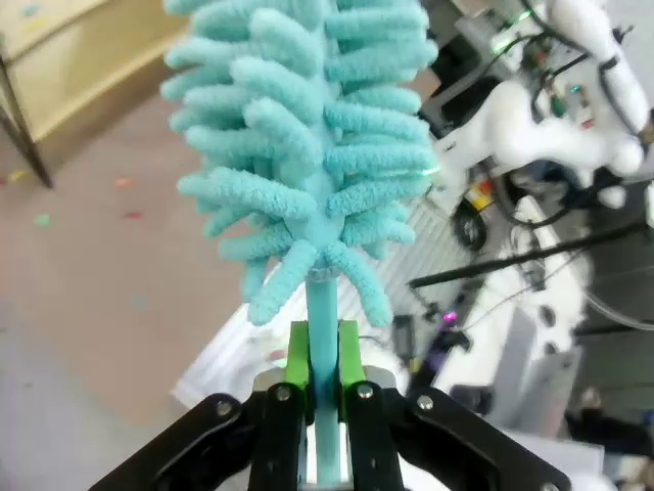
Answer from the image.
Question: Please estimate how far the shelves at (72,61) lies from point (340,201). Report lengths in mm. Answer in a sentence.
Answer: The shelves at (72,61) and point (340,201) are 578 millimeters apart.

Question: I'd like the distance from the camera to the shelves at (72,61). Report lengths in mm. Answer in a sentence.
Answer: Relative to the camera, the shelves at (72,61) sits at a depth of 416 millimeters.

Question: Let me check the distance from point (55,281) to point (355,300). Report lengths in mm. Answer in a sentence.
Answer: The actual distance between point (55,281) and point (355,300) is close to 676 millimeters.

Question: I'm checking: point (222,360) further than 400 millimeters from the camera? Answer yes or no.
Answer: yes

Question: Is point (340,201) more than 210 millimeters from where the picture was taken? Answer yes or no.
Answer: no

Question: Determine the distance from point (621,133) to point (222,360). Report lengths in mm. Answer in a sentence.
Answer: Between point (621,133) and point (222,360), the distance is 1101 millimeters.

